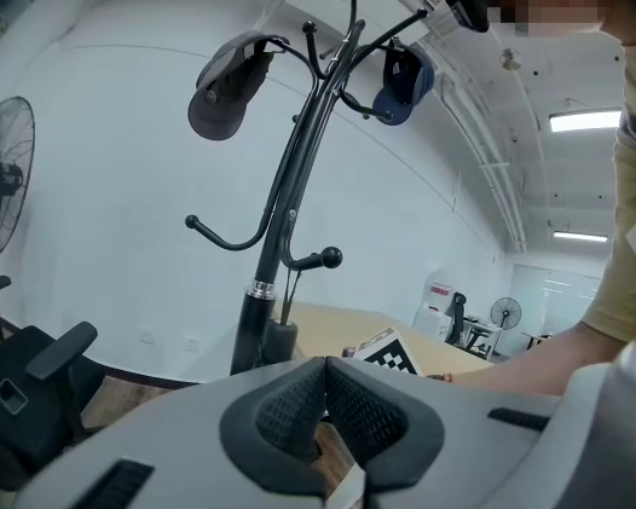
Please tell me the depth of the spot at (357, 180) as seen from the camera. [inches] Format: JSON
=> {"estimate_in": 55.3}
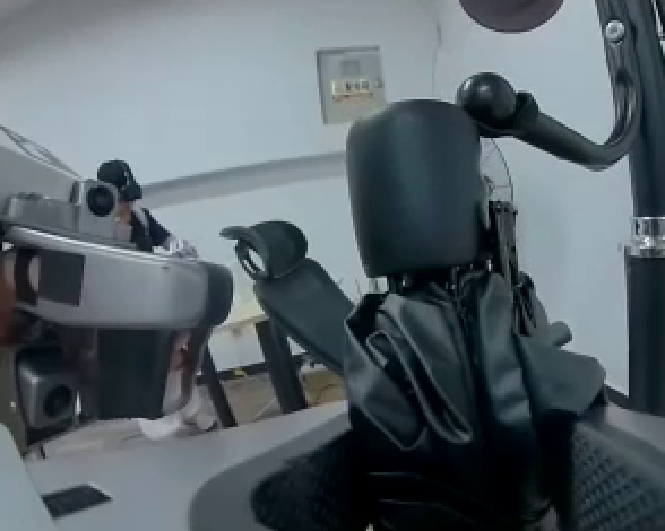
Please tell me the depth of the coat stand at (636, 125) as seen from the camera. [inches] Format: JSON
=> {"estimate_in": 4.6}
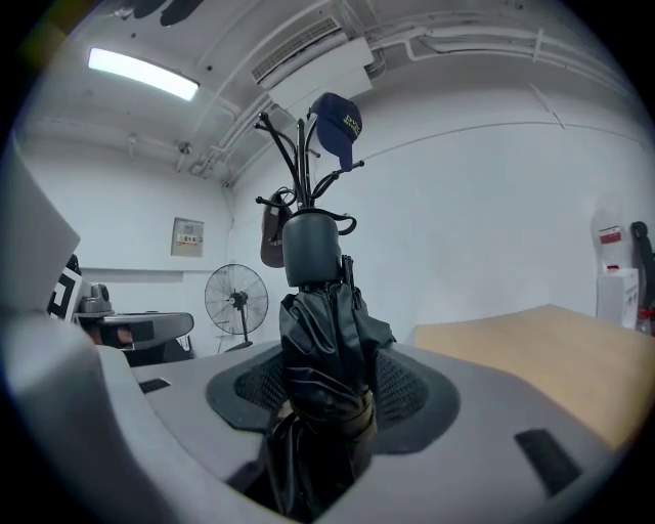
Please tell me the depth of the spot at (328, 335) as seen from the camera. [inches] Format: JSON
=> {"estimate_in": 3.2}
